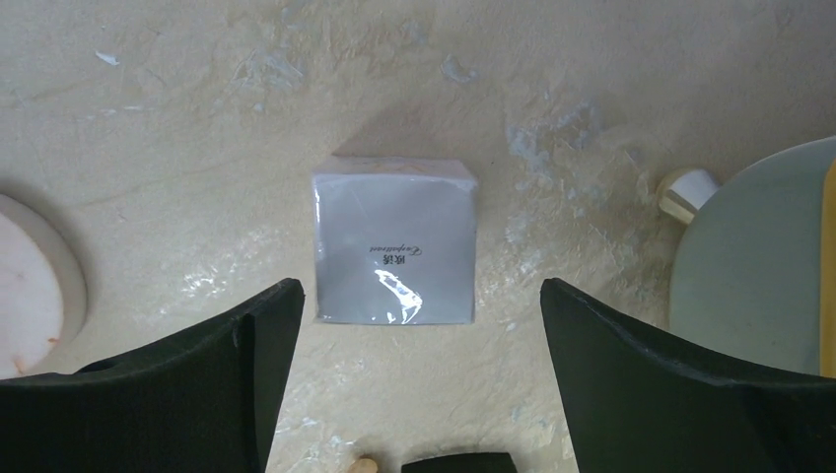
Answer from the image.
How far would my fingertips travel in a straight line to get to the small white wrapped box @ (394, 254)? 1.5 centimeters
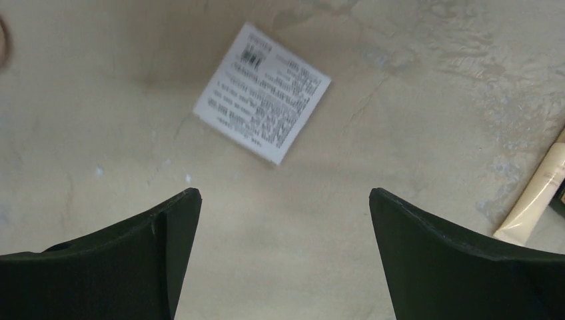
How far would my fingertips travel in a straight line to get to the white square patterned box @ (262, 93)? 10.9 centimeters
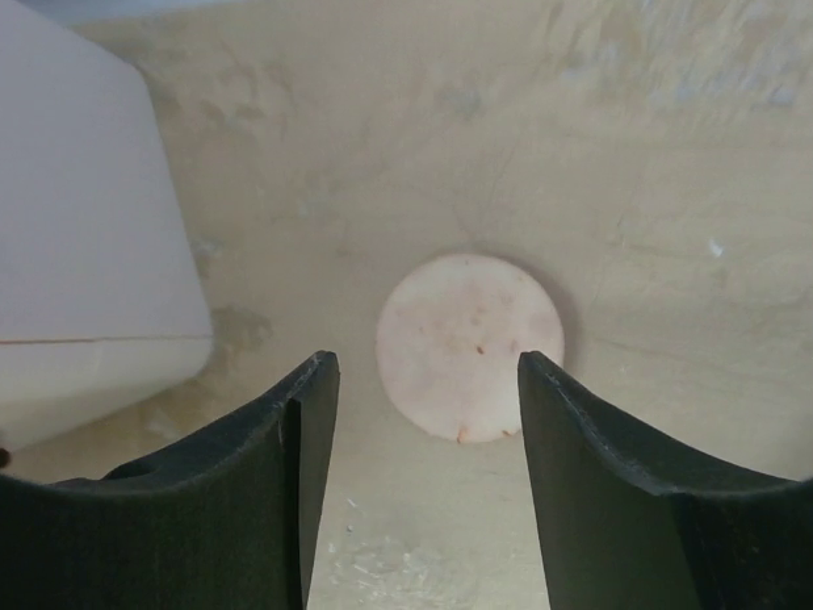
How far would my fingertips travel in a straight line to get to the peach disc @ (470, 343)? 11.0 centimeters
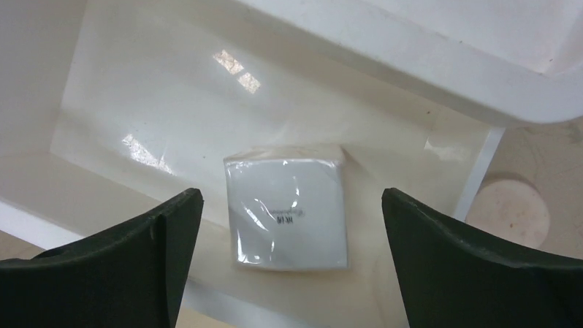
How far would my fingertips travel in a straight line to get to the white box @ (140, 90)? 12.5 centimeters
